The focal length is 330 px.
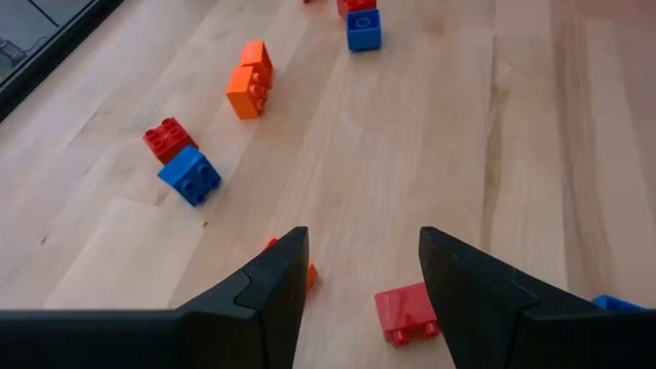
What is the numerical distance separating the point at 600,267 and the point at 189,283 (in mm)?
252

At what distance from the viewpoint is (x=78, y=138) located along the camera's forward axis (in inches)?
12.56

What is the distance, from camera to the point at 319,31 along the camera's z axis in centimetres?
35.2

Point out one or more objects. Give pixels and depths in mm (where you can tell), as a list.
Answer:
- red block [408, 314]: 162 mm
- orange block [312, 275]

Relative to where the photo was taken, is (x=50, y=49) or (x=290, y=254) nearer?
(x=290, y=254)

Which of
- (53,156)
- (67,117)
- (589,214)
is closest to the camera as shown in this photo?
(589,214)

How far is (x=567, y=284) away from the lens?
0.609 ft

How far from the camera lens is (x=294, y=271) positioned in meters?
0.084

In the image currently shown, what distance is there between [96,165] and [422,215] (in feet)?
0.933

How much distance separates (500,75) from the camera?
0.278 meters

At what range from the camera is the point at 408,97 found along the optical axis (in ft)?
0.919

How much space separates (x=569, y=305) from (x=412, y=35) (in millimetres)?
317

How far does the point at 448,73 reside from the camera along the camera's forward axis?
0.946 ft

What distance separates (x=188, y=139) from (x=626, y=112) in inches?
13.26

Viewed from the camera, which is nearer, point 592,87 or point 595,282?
point 595,282

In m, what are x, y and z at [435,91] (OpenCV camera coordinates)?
(0.088, -0.082, 0.280)

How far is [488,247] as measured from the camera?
20.4 centimetres

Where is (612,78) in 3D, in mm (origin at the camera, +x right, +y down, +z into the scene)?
(221, -86, 258)
